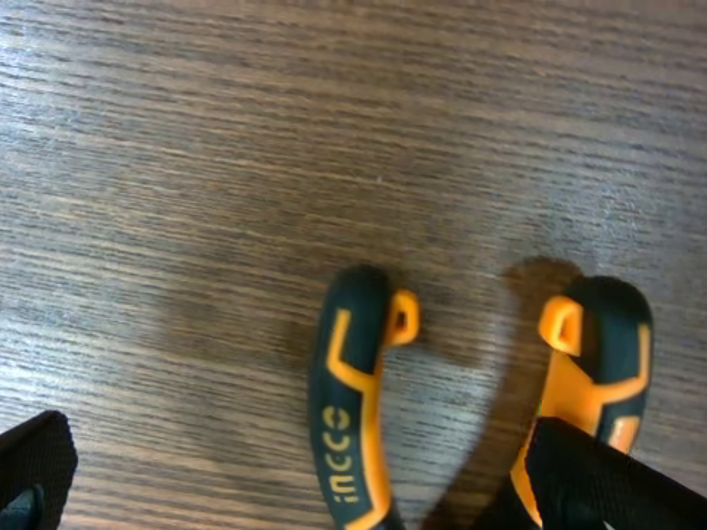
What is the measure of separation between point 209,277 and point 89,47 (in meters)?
0.06

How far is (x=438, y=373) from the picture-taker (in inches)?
4.65

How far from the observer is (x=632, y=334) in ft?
0.31

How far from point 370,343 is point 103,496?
0.302 ft

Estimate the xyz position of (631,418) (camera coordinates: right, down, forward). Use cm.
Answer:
(5.3, 3.0, 9.8)

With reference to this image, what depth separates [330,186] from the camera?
0.10 meters

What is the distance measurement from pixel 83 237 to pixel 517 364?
0.11 meters

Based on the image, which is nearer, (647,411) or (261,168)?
(261,168)

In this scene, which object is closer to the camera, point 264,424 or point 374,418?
point 374,418

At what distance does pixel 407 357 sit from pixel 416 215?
34 millimetres

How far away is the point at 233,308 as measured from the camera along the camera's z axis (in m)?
0.11

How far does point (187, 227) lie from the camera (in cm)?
10.5

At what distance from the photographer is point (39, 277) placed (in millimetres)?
105

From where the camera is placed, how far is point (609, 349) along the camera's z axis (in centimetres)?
9.4

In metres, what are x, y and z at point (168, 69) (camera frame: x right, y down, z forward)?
(-0.038, -0.041, 0.095)

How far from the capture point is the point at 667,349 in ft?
0.39

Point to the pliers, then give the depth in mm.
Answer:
[343, 399], 94 mm
